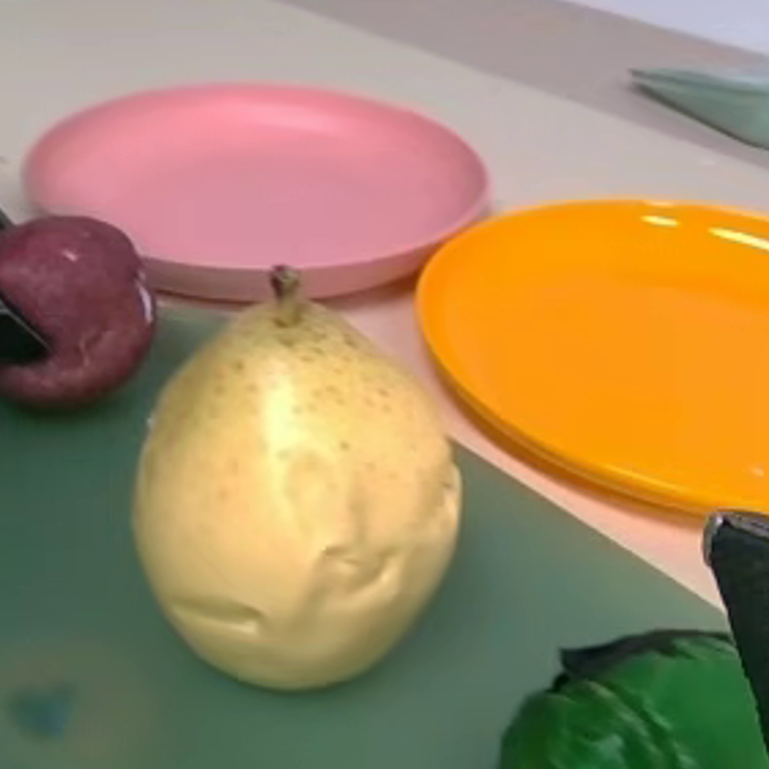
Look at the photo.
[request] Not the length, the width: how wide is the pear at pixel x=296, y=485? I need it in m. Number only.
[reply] 0.072
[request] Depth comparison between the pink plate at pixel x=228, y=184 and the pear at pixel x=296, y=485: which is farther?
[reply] pink plate
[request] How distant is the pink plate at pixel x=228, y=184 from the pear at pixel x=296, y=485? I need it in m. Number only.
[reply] 0.306
